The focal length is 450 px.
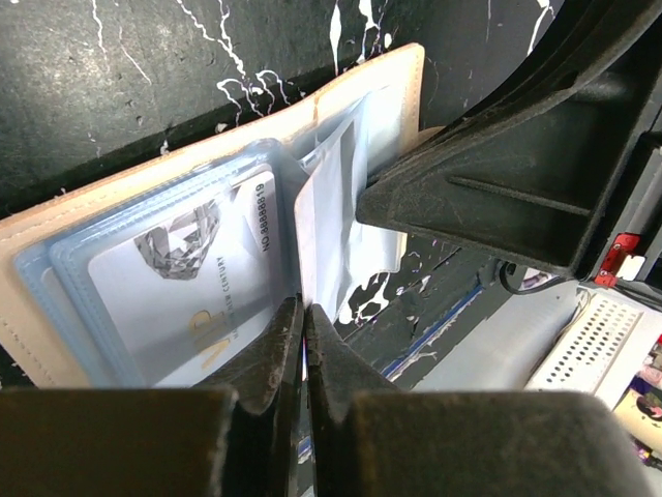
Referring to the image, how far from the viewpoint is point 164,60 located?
10.6 centimetres

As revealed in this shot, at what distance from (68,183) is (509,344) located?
1.799 ft

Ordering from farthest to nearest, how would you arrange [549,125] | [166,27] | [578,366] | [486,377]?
[578,366] > [486,377] > [549,125] > [166,27]

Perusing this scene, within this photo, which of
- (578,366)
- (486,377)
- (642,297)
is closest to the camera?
(486,377)

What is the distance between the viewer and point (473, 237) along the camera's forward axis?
16.7 cm

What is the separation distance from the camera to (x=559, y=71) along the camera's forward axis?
148 millimetres

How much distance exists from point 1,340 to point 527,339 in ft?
2.076

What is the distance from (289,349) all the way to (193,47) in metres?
0.077

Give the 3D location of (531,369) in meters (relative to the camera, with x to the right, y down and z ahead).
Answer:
(0.340, 0.205, 0.771)

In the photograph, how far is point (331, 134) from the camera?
14.9 cm

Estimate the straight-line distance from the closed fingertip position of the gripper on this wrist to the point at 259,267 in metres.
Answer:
0.020

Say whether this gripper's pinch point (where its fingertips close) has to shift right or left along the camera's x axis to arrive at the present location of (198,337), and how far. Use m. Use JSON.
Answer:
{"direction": "left", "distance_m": 0.034}

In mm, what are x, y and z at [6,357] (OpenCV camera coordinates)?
(-84, 28, 111)

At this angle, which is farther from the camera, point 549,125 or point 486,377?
point 486,377

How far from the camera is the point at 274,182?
0.455 ft

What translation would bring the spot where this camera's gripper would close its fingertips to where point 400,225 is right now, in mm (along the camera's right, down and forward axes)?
(35, -28, 19)

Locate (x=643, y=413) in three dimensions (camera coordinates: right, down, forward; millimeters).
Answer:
(1684, 889, 2454)

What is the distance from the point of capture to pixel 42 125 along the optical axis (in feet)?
0.307

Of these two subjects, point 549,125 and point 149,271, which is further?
point 549,125

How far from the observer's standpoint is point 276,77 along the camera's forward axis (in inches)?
5.20

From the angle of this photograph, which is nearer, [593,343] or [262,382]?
[262,382]

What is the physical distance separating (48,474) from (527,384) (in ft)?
2.643

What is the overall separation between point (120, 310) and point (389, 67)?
119 millimetres

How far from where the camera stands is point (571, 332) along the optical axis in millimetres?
791

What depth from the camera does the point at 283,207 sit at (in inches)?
5.79

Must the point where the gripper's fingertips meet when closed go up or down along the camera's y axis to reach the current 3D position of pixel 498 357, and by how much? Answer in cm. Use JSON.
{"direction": "down", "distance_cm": 11.3}

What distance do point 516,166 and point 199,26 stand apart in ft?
0.365
